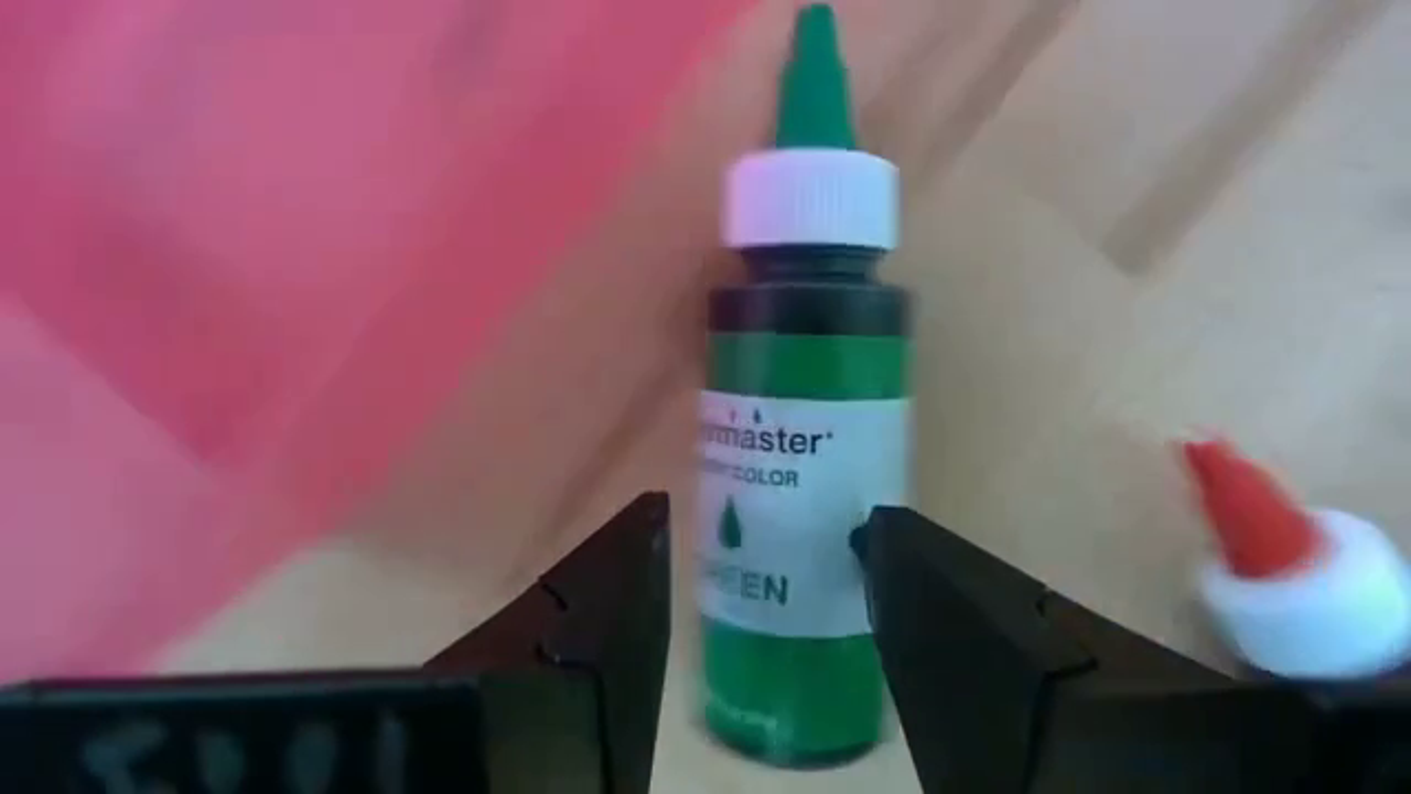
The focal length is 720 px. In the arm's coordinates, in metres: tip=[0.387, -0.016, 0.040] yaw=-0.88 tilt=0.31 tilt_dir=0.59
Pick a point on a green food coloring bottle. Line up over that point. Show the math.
Green food coloring bottle: at (799, 477)
Where the gripper would land: (777, 529)
Gap right in the picture ~ 0.003 m
Gap up in the picture ~ 0.008 m
Picture right, in the arm's axes = (cos(yaw), sin(yaw)) = (cos(-0.88), sin(-0.88)) = (0.637, -0.771)
Picture up, in the arm's axes = (-sin(yaw), cos(yaw)) = (0.771, 0.637)
Move = gap right * picture right + gap up * picture up = 0.003 * (0.637, -0.771) + 0.008 * (0.771, 0.637) = (0.008, 0.003) m
New position = tip + move = (0.387, -0.016) + (0.008, 0.003) = (0.395, -0.013) m
Distance to move = sqrt(0.008**2 + 0.003**2) = 0.009 m
Lined up before moving (within 0.02 m)? 0.009 < 0.02, so yes
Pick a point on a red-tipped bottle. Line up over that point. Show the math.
Red-tipped bottle: at (1284, 578)
Where the gripper would land: (777, 529)
Gap right in the picture ~ 0.083 m
Gap up in the picture ~ -0.011 m
Picture right, in the arm's axes = (cos(yaw), sin(yaw)) = (cos(-0.88), sin(-0.88)) = (0.637, -0.771)
Picture up, in the arm's axes = (-sin(yaw), cos(yaw)) = (0.771, 0.637)
Move = gap right * picture right + gap up * picture up = 0.083 * (0.637, -0.771) + (-0.011) * (0.771, 0.637) = (0.044, -0.071) m
New position = tip + move = (0.387, -0.016) + (0.044, -0.071) = (0.431, -0.087) m
Distance to move = sqrt(0.044**2 + (-0.071)**2) = 0.084 m
Lined up before moving (within 0.02 m)? 0.084 >= 0.02, so no
